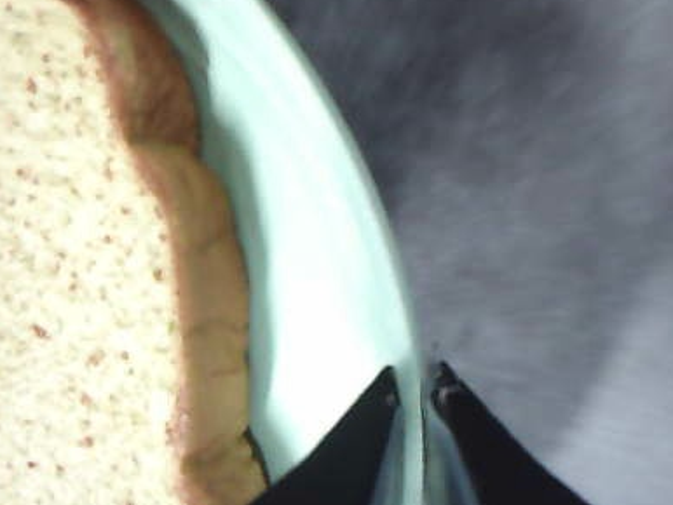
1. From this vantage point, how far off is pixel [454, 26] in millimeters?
172
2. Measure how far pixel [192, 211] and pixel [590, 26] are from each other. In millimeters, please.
90
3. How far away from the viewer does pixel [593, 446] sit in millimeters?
175
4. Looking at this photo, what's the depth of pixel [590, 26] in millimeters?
160
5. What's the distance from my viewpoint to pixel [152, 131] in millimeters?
159
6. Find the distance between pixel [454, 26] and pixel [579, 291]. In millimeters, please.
65
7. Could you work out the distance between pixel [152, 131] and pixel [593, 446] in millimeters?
117
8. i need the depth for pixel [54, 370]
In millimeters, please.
175
